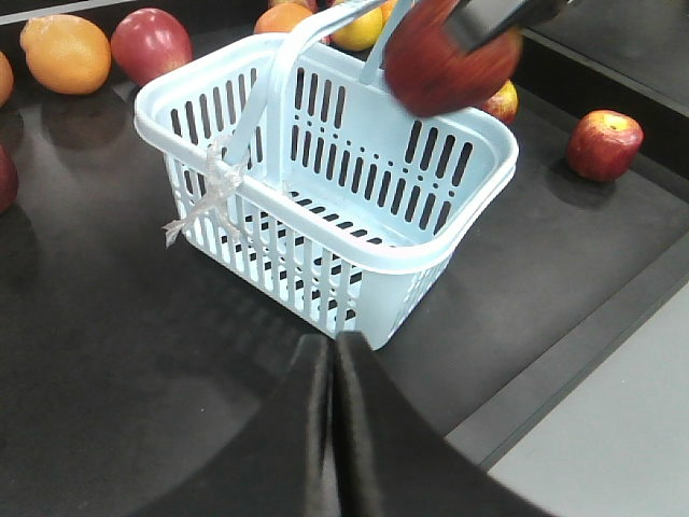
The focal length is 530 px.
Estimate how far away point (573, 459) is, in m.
0.388
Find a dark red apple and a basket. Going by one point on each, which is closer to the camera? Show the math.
Dark red apple: pixel (434, 78), depth: about 38.3 cm
Basket: pixel (350, 207), depth: about 55.6 cm
Comparison: 38.3 < 55.6
Closer: dark red apple
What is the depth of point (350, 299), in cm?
39.1
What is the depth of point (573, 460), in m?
0.388
